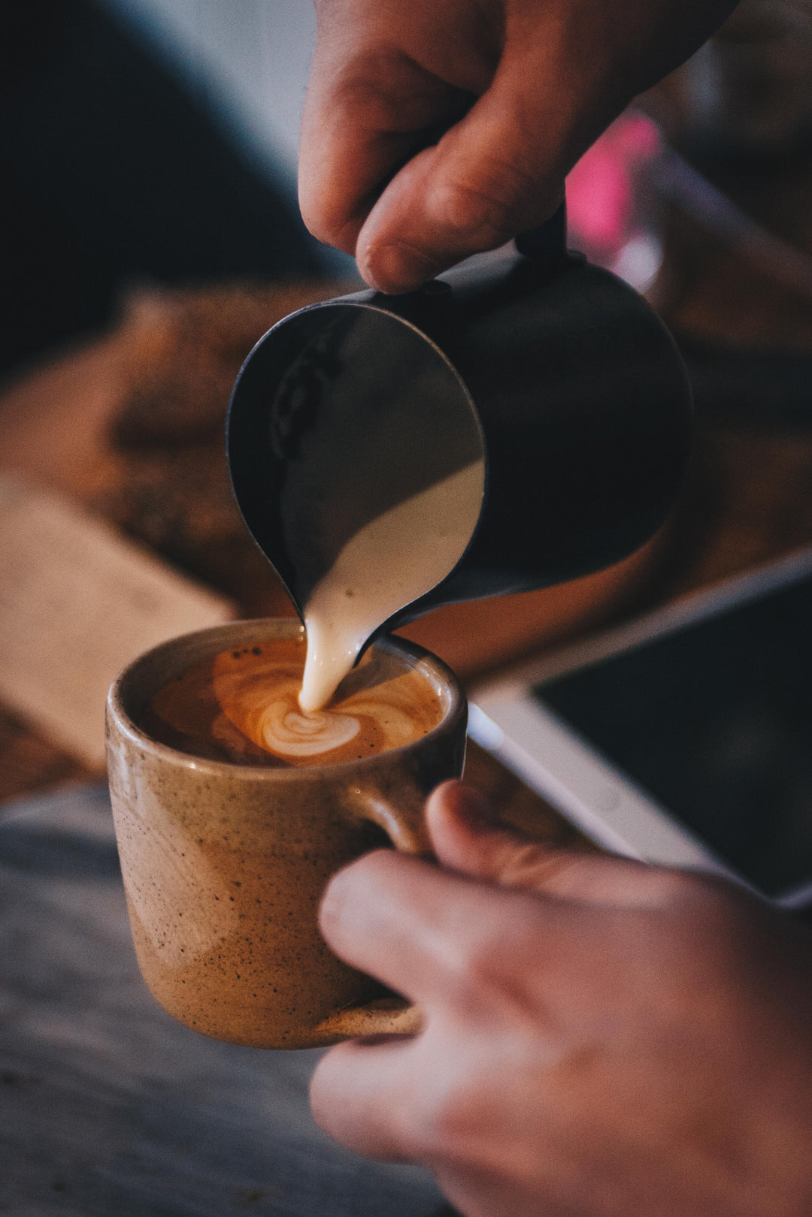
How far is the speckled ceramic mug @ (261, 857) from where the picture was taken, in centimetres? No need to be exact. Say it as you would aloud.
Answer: Thirty-seven centimetres.
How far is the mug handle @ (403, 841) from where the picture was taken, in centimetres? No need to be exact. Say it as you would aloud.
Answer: Thirty-six centimetres.
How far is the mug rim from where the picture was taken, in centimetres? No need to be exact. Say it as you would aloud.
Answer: Thirty-six centimetres.
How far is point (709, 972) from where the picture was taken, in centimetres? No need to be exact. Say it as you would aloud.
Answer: Thirty centimetres.
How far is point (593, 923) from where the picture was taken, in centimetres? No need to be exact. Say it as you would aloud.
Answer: Thirty centimetres.
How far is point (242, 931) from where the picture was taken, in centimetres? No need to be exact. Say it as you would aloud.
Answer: Thirty-eight centimetres.
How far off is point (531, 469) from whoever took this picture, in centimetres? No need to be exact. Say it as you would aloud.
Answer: Thirty-seven centimetres.
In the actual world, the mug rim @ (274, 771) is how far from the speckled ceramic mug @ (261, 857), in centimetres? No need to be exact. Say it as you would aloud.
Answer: Two centimetres.
